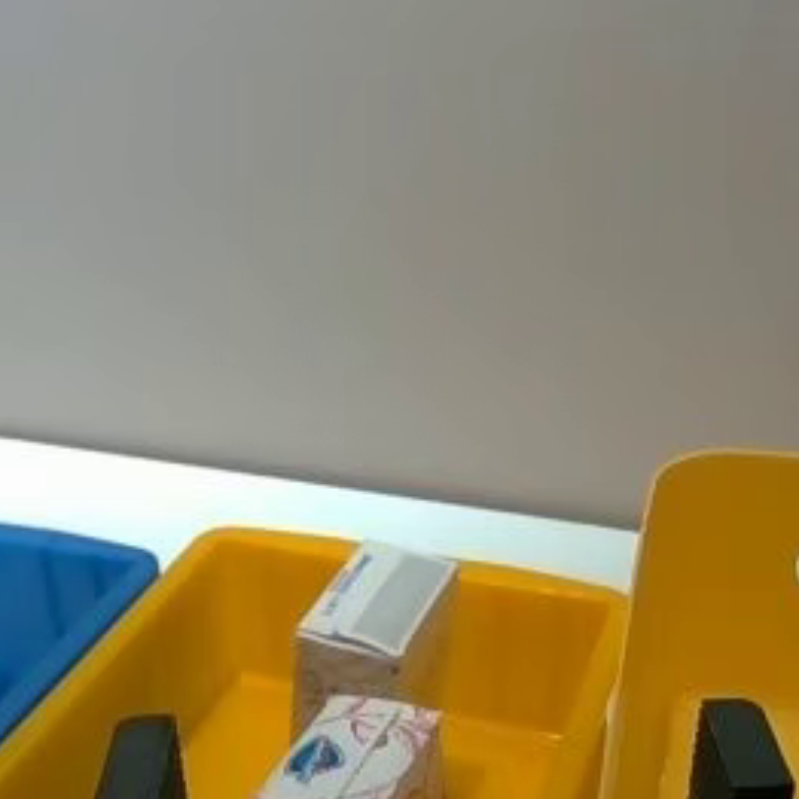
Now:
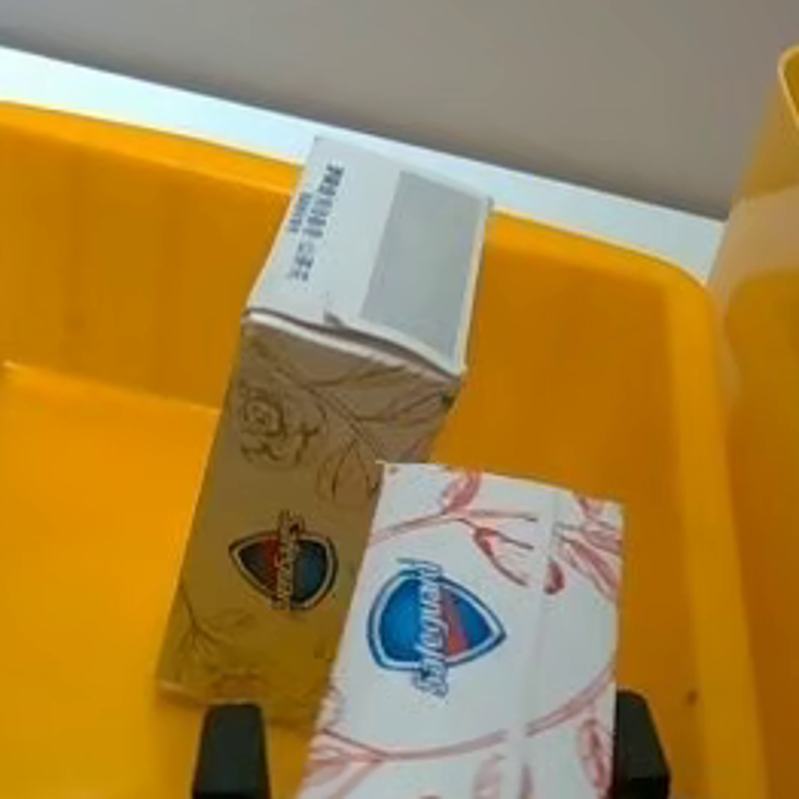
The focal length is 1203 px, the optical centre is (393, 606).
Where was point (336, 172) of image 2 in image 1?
[368, 558]
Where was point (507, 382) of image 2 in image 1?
[523, 668]
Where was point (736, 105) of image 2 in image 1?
hidden
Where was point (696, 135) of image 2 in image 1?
hidden
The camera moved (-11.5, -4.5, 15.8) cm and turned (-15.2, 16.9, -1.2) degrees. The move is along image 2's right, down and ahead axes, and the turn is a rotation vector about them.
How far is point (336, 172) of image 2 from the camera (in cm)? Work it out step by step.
Same point in image 1: (368, 558)
Lens distortion: small
With the camera's turn undone = (368, 558) rotated by (15.2, -16.9, 1.2) degrees = (-8, 208)
Parallax in x = -8 - 336 = -344 px
Pixels from centre = -8 - 393 = -401 px
Depth = (focal length * move right - pixels from centre * move ahead) / parallax = (1203 * (-11.5) - (-401) * 15.8) / (-344) = (-13834.5 - (-6335.8)) / (-344) = -7498.7 / (-344) = 21.8 cm
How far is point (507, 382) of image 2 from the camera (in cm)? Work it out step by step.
Same point in image 1: (523, 668)
Lens distortion: small
With the camera's turn undone = (523, 668) rotated by (15.2, -16.9, 1.2) degrees = (164, 340)
Parallax in x = 164 - 507 = -343 px
Pixels from centre = 164 - 393 = -229 px
Depth = (focal length * move right - pixels from centre * move ahead) / parallax = (1203 * (-11.5) - (-229) * 15.8) / (-343) = (-13834.5 - (-3618.2)) / (-343) = -10216.3 / (-343) = 29.8 cm
